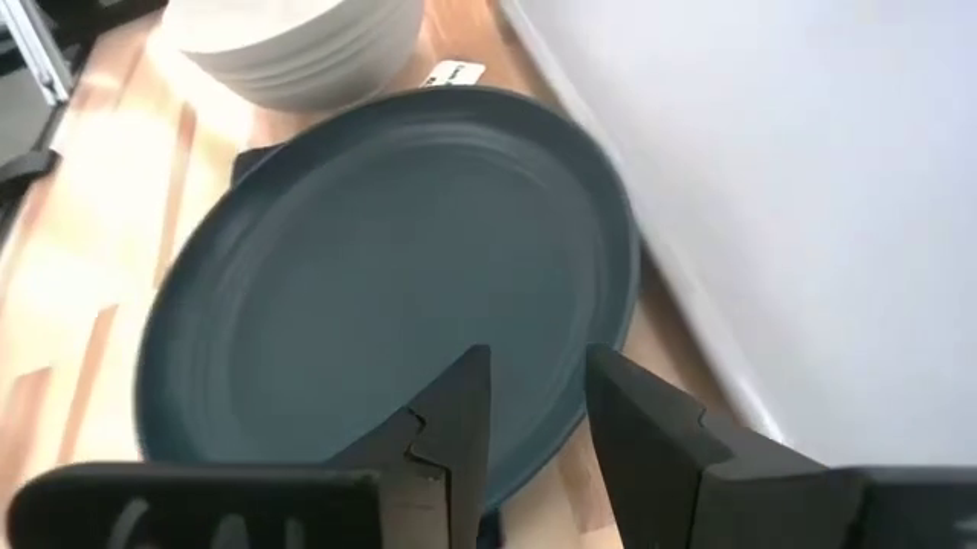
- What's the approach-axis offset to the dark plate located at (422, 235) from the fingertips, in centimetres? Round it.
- Looks like 11 cm.
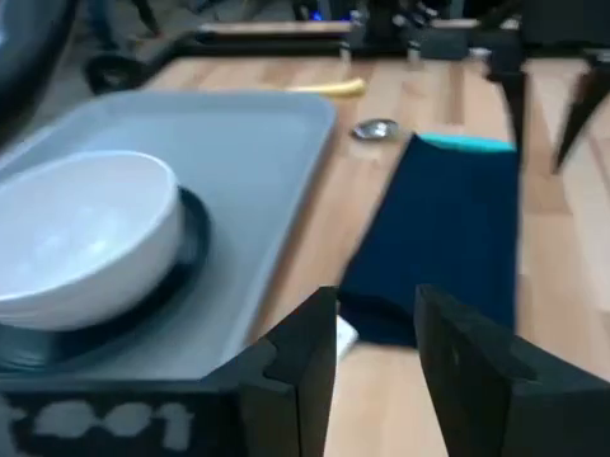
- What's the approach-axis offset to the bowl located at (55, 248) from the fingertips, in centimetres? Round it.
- Looks like 19 cm.
